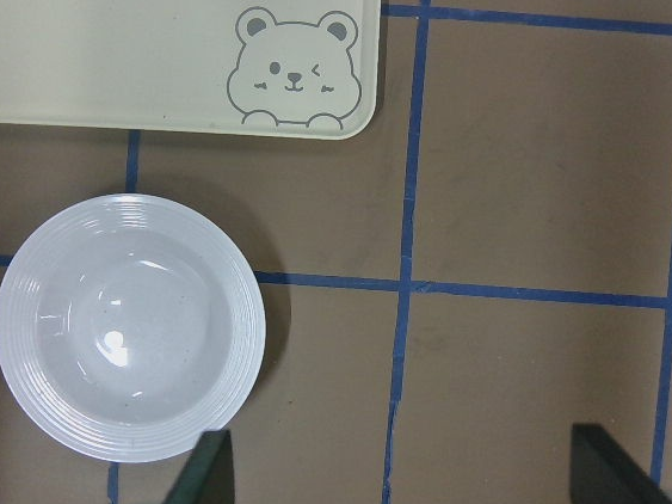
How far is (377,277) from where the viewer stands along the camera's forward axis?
1.605 feet

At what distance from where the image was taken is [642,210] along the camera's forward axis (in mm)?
479

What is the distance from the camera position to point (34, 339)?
47.5cm

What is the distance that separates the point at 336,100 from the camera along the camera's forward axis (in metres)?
0.480

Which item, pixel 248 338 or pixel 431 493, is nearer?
pixel 248 338

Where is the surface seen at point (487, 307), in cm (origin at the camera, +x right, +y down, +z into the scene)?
(13.4, 4.9, 48.8)

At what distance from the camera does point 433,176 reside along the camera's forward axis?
0.483 metres

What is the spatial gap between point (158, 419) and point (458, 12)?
17.11 inches

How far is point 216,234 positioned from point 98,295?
12.2 cm

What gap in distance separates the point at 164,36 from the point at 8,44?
0.444ft

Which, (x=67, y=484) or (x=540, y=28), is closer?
(x=540, y=28)

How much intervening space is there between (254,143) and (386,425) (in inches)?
10.80

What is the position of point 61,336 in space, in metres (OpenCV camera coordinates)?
(-0.234, 0.072, 0.483)

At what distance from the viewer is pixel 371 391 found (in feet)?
1.623

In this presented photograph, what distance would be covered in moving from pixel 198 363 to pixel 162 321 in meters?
0.048

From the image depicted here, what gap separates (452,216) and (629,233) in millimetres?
157

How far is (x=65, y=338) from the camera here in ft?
1.588

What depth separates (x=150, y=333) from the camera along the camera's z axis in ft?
1.610

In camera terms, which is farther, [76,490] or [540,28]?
[76,490]

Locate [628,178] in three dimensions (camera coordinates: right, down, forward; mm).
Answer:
(257, -65, 478)

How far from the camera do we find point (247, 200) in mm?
489
